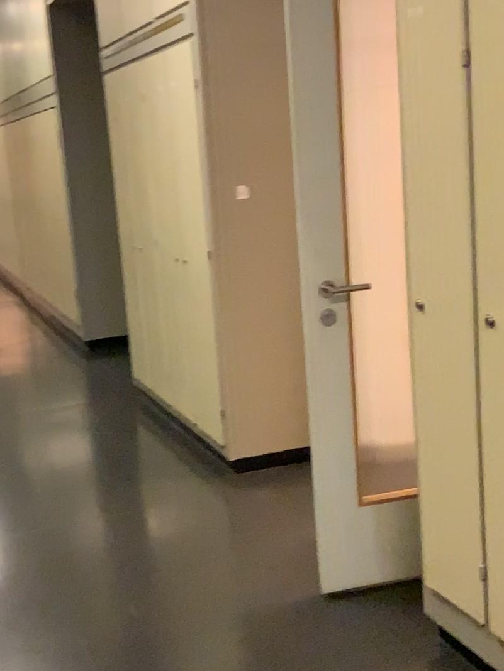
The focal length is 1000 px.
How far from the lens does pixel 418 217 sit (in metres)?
2.50

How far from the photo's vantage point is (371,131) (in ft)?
10.4

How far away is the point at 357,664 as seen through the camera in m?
2.73

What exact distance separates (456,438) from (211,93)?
6.84ft

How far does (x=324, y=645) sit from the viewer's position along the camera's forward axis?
9.32 feet

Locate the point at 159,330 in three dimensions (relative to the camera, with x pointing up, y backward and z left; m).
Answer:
(0.03, -4.82, 0.45)

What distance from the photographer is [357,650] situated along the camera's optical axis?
2802 millimetres

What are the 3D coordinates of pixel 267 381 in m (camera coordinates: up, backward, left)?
(-0.20, -4.32, -0.07)

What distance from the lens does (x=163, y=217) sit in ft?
14.6

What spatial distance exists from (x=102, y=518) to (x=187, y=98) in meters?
1.70

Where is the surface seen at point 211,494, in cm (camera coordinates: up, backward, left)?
(-66, -411, 17)

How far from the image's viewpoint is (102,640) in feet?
9.62

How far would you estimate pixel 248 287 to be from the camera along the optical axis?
13.9 ft

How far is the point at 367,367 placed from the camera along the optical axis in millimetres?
2949
